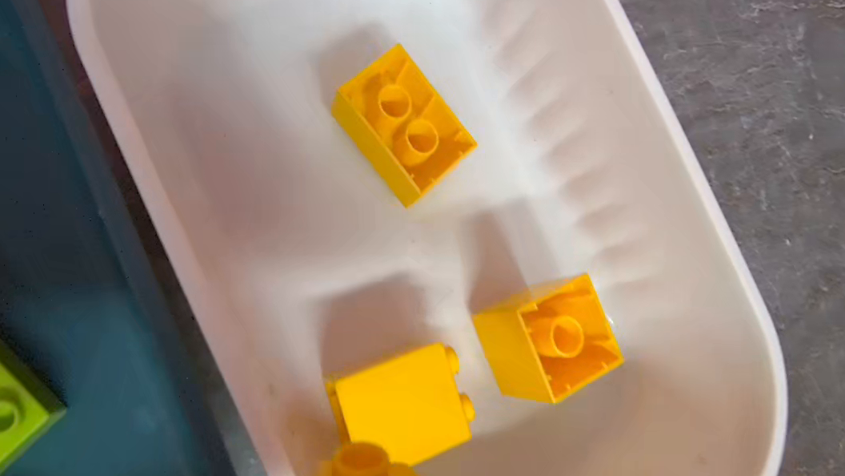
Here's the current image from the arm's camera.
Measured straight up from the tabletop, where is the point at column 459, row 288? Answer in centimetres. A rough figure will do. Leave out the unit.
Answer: 0
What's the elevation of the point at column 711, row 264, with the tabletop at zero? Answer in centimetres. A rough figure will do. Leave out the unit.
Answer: 6
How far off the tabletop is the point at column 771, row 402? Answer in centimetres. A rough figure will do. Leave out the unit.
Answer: 6
